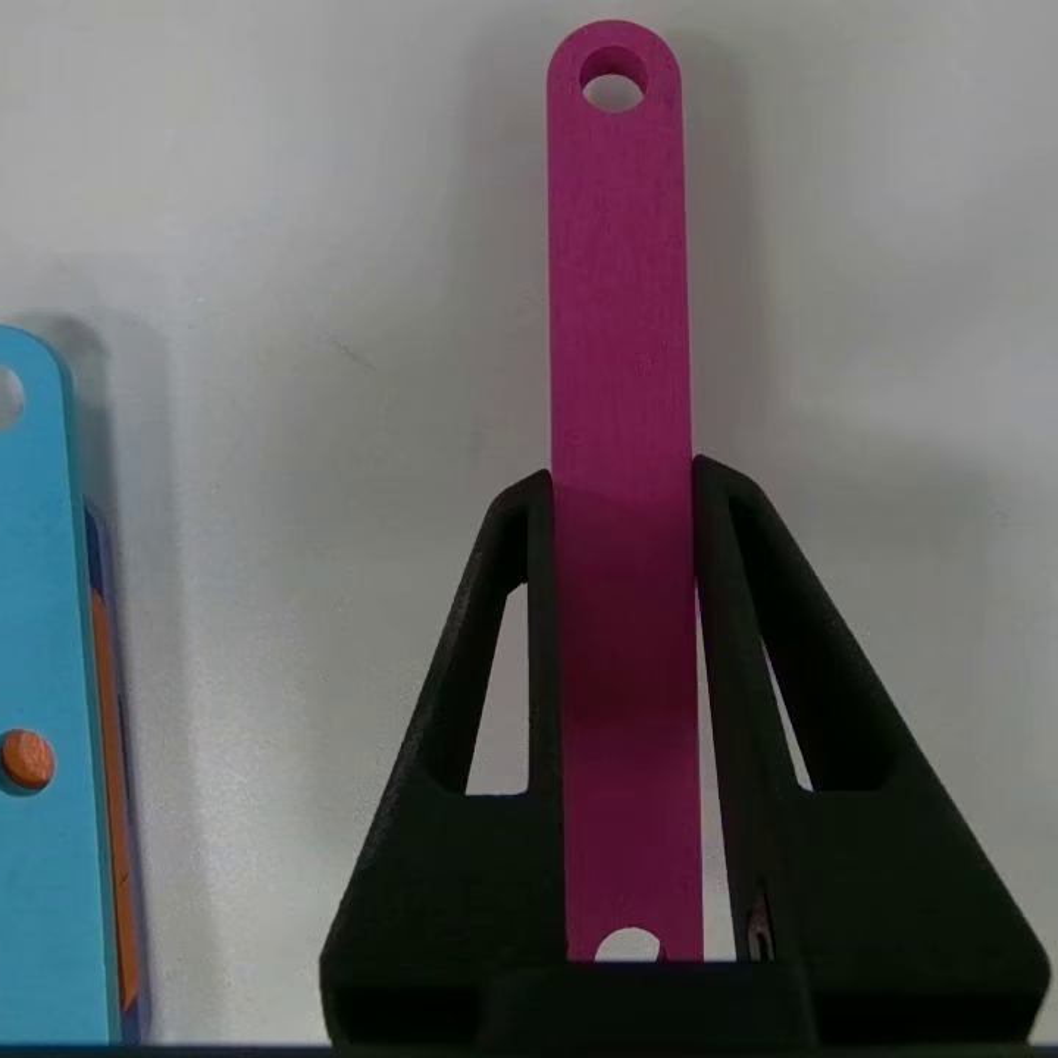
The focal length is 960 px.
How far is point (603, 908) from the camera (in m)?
0.121
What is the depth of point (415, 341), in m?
0.139
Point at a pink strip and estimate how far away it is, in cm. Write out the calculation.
Location: (617, 293)
Opposite edges: (553, 492), (691, 489)
Apparent size = sqrt((691 - 553)^2 + (492 - 489)^2) = 138 px
Actual size: about 1.8 cm
Distance from the camera = focal length * actual size / apparent size = 960 * 1.8 / 138 = 12.5 cm
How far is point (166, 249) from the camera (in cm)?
13.9
